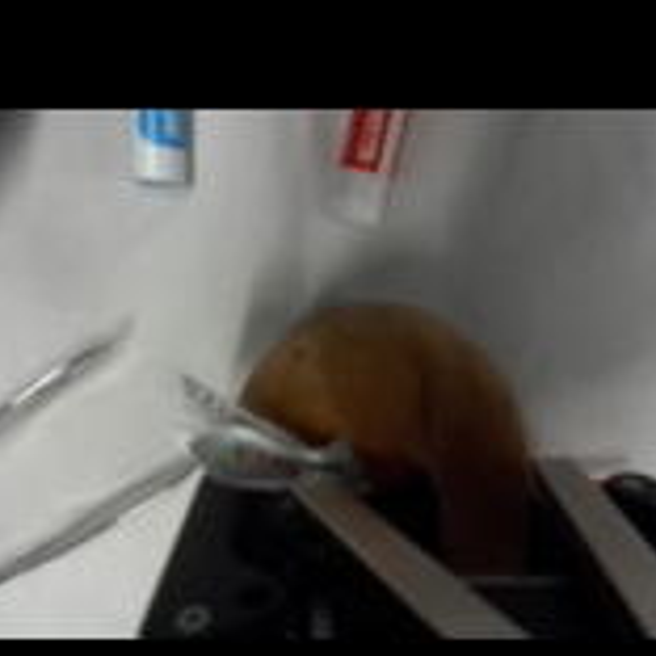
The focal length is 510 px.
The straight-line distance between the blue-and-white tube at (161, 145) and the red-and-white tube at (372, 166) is 2.5 inches.
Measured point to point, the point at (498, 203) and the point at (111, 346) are 5.7 inches apart.
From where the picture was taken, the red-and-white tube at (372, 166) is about 6.4 inches away.
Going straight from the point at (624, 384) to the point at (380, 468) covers 4.6 inches.
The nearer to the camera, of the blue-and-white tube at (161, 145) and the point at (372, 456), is the point at (372, 456).
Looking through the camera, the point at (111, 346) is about 7.4 inches away.
